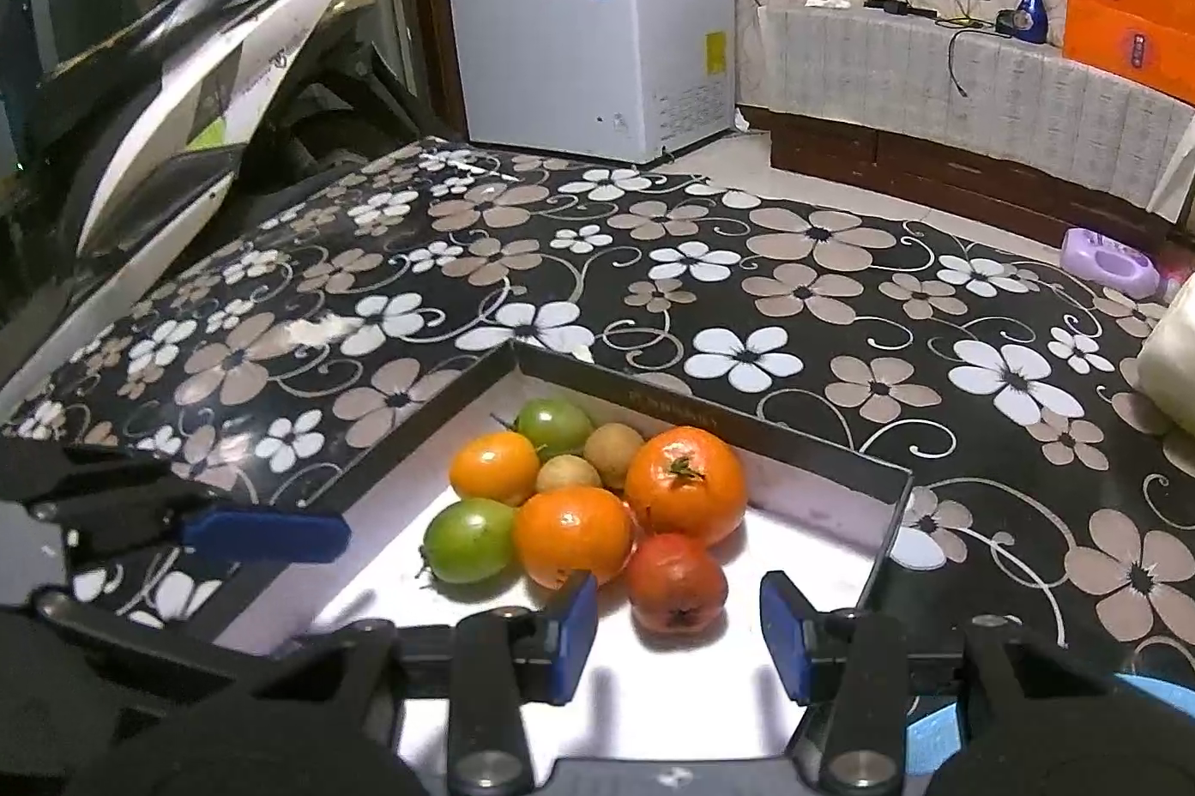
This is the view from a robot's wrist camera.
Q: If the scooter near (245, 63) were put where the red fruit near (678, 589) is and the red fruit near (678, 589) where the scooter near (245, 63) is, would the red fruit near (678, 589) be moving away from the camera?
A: yes
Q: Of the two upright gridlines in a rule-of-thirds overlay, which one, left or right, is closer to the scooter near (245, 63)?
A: left
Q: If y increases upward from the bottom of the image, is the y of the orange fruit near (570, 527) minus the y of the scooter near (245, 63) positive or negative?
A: negative
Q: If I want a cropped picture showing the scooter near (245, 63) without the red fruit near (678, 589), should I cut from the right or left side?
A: right
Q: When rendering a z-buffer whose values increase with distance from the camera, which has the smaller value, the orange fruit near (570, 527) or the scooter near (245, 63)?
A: the orange fruit
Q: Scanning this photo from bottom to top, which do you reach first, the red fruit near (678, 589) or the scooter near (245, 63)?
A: the red fruit
